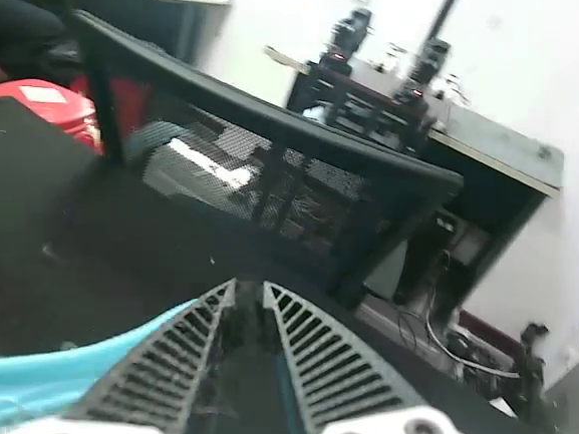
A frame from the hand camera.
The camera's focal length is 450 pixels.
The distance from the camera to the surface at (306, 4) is 191.6 centimetres.
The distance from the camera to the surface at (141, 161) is 59.0 centimetres.
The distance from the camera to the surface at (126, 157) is 60.0 centimetres.
